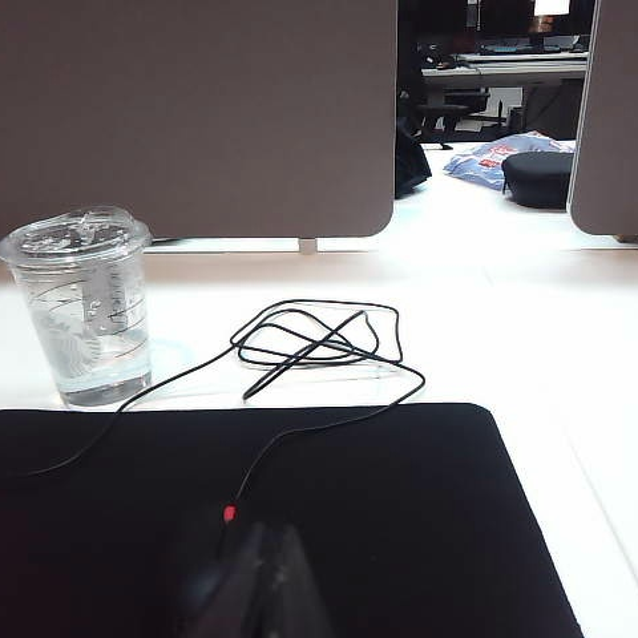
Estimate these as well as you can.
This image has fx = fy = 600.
Which way should the end effector shift to line up with the cup @ (76, 262), left or right? Answer in a sentence.
Answer: I'd say left.
